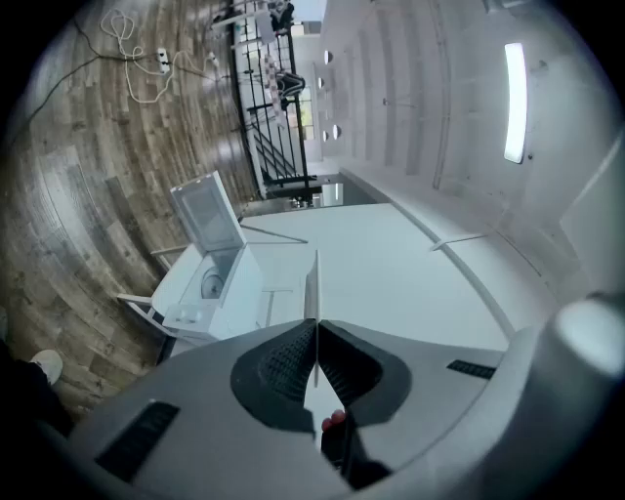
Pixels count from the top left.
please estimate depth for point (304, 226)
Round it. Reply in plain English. It's roughly 1.5 m from the lens.
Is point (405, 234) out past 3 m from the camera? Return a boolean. false
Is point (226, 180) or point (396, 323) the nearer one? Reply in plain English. The nearer one is point (396, 323).
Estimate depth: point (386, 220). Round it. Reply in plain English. It's about 1.5 m away.
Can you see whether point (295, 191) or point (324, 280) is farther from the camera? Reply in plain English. I think point (295, 191).
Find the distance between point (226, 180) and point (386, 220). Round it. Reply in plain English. My estimate is 1.9 m.
